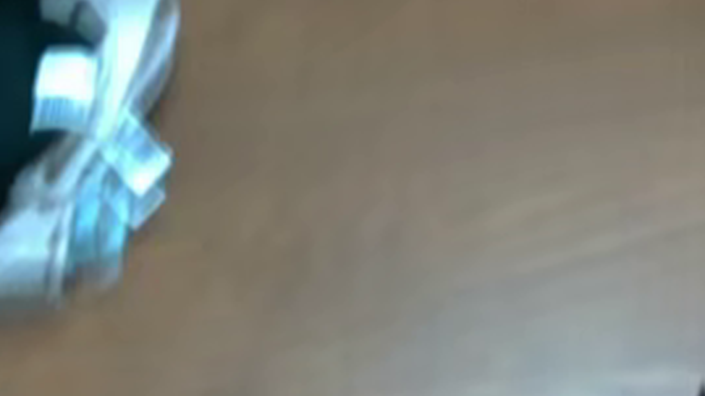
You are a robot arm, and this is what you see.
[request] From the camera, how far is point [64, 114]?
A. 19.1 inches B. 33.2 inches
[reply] A.
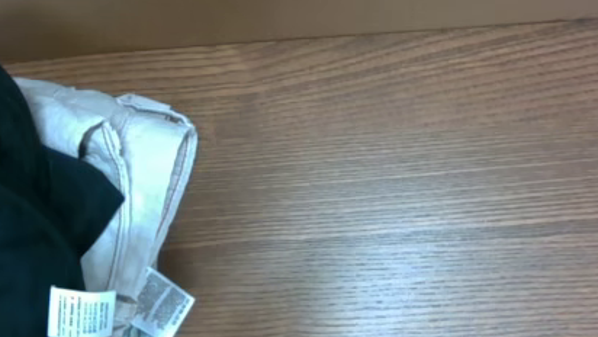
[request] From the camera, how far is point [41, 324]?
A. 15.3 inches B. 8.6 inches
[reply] B.
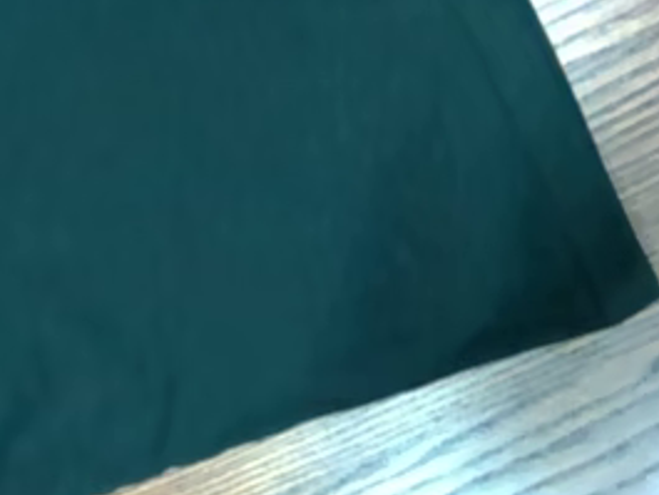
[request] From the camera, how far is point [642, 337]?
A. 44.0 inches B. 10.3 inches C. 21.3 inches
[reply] B.
